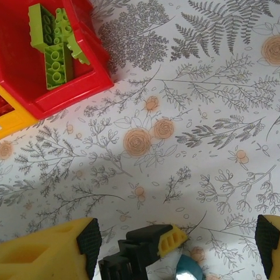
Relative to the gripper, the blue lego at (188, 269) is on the right.
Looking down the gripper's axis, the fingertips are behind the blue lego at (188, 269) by 0.102 metres.
